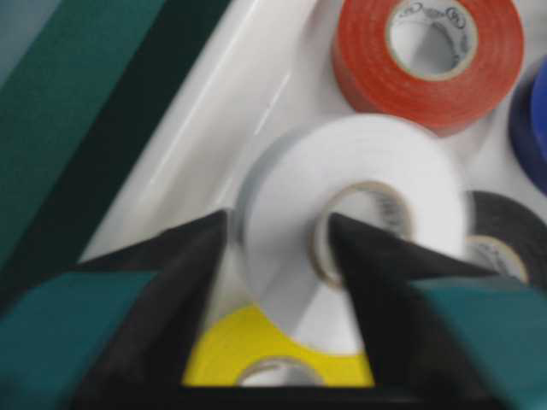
1. What's the depth of pixel 18,27 in this frame? No need to be exact.
9 inches
2. which of pixel 312,164 and pixel 544,73 does the camera see from farther away
pixel 544,73
3. Judge whether pixel 40,248 lies more than 4 inches away from the camera. (Y/N)
Y
